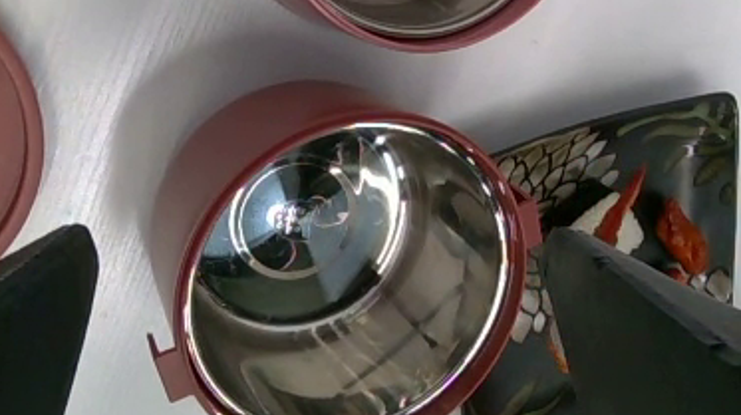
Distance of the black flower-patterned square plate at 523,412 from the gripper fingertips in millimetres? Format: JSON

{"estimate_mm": 349}

